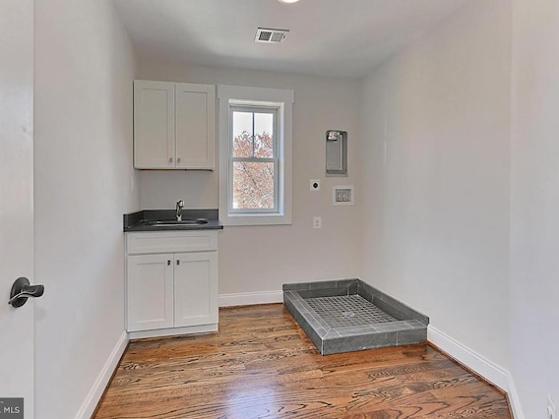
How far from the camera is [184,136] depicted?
2.87 m

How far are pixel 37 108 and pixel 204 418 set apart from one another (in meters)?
1.65

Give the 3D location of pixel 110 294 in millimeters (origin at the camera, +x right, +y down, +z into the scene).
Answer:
(-1150, 579, 2097)

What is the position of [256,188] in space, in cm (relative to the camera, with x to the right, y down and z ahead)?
(-26, -23, 347)

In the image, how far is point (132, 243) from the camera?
8.22 feet

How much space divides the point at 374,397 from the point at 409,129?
2.13 meters

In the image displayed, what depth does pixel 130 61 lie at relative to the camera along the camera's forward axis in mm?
2674

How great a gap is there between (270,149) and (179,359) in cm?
224

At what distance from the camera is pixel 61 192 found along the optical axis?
53.1 inches

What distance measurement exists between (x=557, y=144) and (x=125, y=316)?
2.87m

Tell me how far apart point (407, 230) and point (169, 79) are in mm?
2723

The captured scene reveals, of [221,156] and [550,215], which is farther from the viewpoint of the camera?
[221,156]

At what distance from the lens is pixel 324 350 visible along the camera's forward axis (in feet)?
7.65

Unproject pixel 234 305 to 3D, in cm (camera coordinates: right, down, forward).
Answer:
(-48, 102, 331)

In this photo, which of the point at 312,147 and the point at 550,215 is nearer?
the point at 550,215

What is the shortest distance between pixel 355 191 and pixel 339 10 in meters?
1.92

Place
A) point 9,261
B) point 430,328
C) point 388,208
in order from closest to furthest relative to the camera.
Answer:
point 9,261, point 430,328, point 388,208

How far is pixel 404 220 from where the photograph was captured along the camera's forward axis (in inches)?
113

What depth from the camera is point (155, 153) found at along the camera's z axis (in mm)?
2815

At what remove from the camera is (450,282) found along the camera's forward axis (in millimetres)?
2341

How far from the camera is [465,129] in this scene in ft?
7.27

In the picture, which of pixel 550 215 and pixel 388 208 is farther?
pixel 388 208

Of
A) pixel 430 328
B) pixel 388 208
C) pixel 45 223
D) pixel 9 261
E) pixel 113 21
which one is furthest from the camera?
pixel 388 208
